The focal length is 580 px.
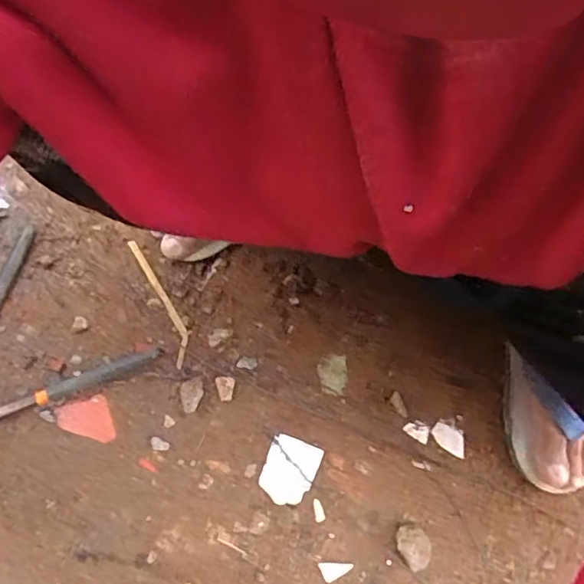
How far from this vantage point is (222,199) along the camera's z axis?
0.254m

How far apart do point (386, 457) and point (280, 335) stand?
158 millimetres

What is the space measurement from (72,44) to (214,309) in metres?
0.417

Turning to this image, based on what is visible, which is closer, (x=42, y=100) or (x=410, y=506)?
(x=42, y=100)

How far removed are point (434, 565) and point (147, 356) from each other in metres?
0.334

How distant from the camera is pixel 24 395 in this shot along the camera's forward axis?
22.20 inches

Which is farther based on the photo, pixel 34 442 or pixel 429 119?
pixel 34 442

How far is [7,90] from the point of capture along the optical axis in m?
0.189

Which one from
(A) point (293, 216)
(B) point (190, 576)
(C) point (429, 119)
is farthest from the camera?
(B) point (190, 576)

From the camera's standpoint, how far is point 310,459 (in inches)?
22.01

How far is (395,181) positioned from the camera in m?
0.220

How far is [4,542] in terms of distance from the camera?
0.530 m

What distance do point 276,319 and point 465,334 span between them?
0.198 meters

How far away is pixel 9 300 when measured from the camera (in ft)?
1.928

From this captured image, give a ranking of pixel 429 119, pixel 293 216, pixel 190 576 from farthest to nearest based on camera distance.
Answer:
pixel 190 576 → pixel 293 216 → pixel 429 119

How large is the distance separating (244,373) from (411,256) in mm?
339

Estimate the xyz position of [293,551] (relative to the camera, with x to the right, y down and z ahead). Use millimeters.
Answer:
(1, 239, 537)

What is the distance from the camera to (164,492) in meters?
0.549

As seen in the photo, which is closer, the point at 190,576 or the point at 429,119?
the point at 429,119

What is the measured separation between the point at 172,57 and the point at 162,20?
0.012 meters

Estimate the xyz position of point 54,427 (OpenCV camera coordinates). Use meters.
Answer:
(-0.229, 0.131, 0.563)

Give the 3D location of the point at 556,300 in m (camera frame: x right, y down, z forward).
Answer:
(0.163, 0.005, 0.359)

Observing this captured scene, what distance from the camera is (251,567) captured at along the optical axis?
1.750 feet
